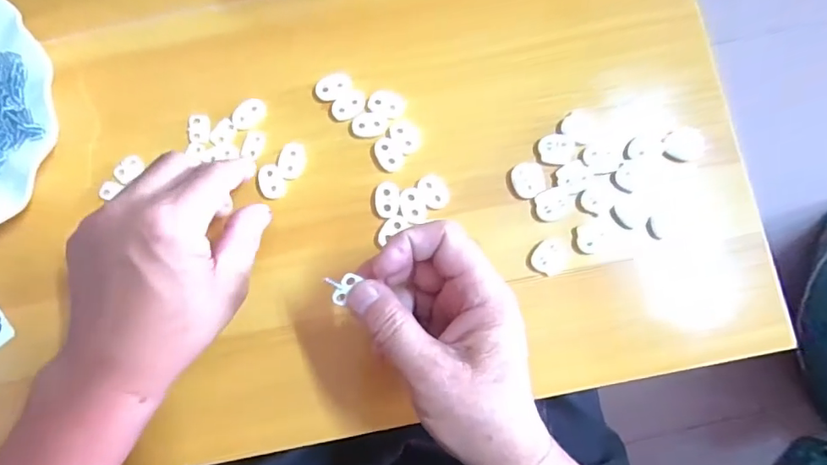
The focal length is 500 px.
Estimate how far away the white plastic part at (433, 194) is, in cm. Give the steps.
Edges: (426, 175), (442, 208)
Physical size ≈ 2.4 cm
Apparent size = √((442 - 426)² + (208 - 175)²) = 37 px
Distance = focal length × physical size / apparent size = 500 × 2.4 / 37 = 32.4 cm
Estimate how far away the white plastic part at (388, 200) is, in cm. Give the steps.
Edges: (386, 181), (386, 219)
Physical size ≈ 2.4 cm
Apparent size = 219 - 181 = 38 px
Distance = focal length × physical size / apparent size = 500 × 2.4 / 38 = 31.6 cm
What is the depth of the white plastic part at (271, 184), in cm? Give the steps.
Edges: (271, 163), (271, 199)
Physical size ≈ 2.4 cm
Apparent size = 199 - 163 = 36 px
Distance = focal length × physical size / apparent size = 500 × 2.4 / 36 = 33.3 cm
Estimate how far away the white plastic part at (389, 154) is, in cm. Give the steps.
Edges: (376, 141), (399, 169)
Physical size ≈ 2.4 cm
Apparent size = √((399 - 376)² + (169 - 141)²) = 36 px
Distance = focal length × physical size / apparent size = 500 × 2.4 / 36 = 33.3 cm
